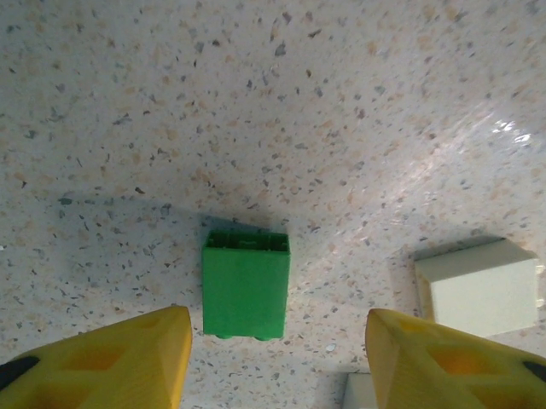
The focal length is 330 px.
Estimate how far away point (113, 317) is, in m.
0.145
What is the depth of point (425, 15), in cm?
10.5
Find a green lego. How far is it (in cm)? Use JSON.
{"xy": [246, 285], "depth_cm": 12.2}
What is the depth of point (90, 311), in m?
0.144
